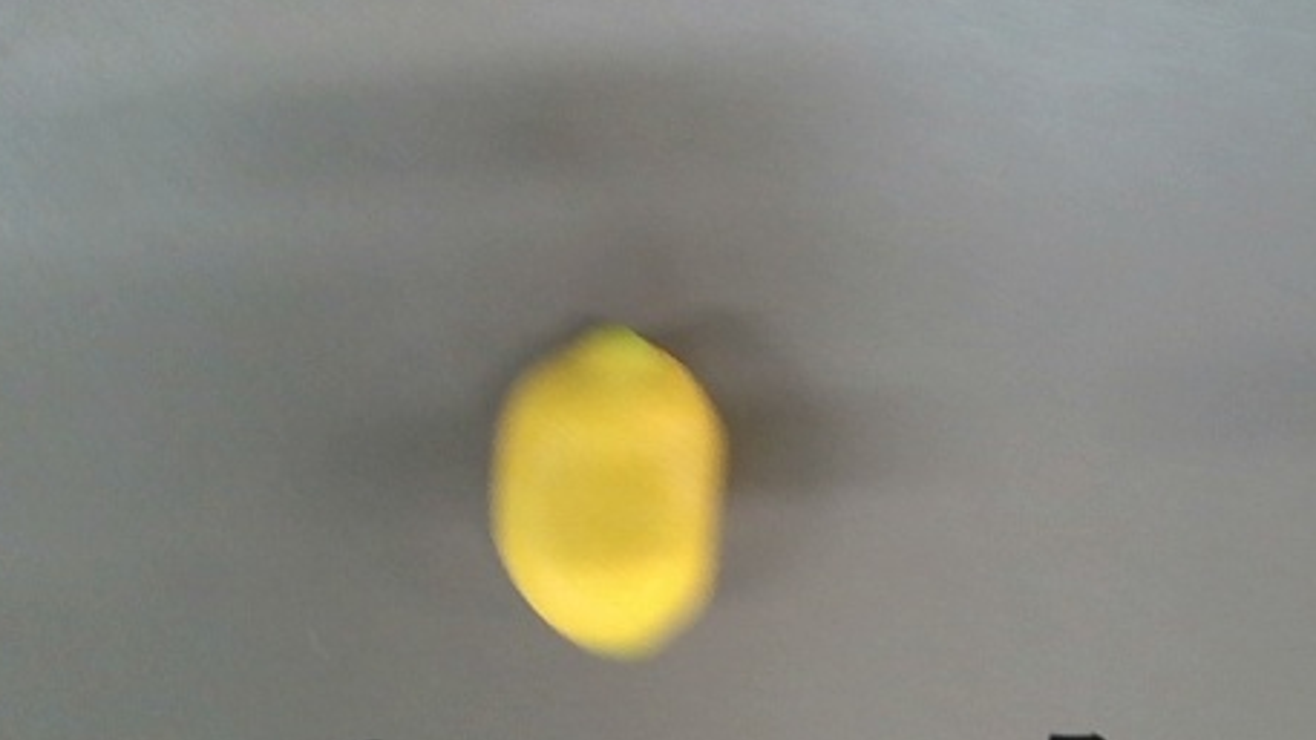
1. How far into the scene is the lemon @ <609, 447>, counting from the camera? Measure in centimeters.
27.8 cm.
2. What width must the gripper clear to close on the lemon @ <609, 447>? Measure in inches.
2.3 in.
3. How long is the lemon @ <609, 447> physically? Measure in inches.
3.5 in.
